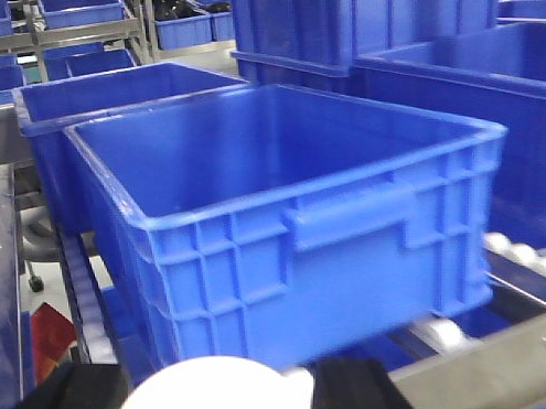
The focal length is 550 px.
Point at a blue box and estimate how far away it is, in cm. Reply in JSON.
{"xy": [318, 210], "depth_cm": 39.8}
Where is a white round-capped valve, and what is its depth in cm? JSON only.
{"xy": [522, 254], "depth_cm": 56.0}
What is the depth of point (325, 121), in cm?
70.5
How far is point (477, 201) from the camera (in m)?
0.474
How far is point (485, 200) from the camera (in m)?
0.478
